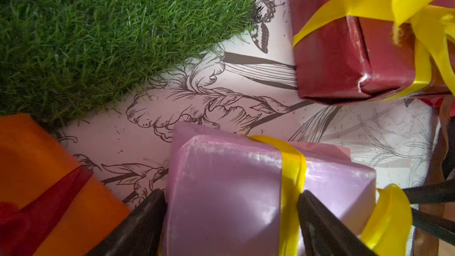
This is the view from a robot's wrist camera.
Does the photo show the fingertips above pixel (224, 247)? yes
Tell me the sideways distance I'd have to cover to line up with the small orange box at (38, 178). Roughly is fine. 10cm to the left
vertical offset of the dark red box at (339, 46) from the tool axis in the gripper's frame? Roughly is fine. 7cm up
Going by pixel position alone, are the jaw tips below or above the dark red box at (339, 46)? below
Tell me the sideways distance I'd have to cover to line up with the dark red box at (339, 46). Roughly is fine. 8cm to the right
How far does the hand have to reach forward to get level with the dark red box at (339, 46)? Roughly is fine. about 7cm
